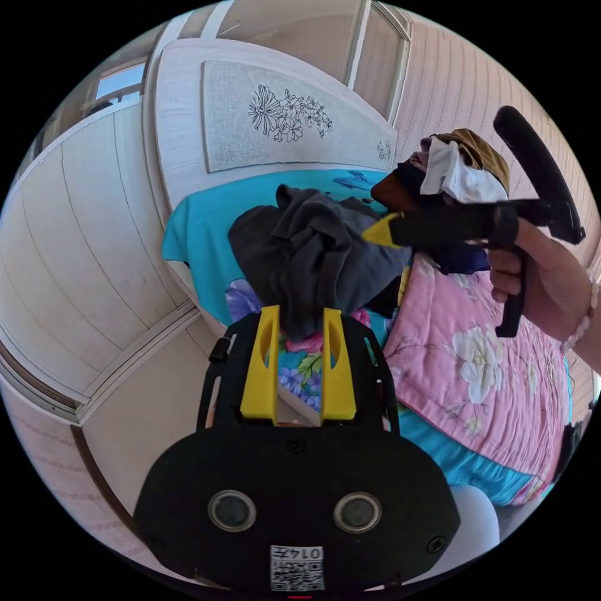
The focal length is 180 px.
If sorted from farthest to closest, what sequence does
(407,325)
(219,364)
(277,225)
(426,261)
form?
(426,261) > (277,225) > (407,325) > (219,364)

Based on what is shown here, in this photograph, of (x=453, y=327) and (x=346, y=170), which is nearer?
(x=453, y=327)

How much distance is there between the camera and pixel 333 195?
487 mm

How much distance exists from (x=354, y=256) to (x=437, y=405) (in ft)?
0.695

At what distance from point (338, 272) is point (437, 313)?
174mm

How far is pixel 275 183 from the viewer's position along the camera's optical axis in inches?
17.82

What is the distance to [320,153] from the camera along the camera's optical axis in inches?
22.57

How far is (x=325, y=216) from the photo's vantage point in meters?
0.218

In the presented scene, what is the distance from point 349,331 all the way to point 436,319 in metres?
0.207

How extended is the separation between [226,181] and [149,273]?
47.4 cm

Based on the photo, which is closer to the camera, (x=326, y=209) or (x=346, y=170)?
(x=326, y=209)

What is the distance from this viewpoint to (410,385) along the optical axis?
0.545 ft

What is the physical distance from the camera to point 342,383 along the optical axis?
0.071 m

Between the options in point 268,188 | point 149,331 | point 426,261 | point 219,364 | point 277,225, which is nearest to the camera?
point 219,364

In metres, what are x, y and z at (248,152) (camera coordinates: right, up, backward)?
(-0.160, 0.456, -0.387)

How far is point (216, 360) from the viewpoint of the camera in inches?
3.06

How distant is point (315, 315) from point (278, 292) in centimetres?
5.9

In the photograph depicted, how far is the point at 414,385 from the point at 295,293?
17.5 cm

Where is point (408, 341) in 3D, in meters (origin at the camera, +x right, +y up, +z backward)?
(0.130, -0.042, -0.193)

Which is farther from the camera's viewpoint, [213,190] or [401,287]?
[213,190]

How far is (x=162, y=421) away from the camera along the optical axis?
1.697 ft

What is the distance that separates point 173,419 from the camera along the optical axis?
0.539 m

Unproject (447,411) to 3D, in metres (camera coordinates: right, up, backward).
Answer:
(0.176, -0.128, -0.148)
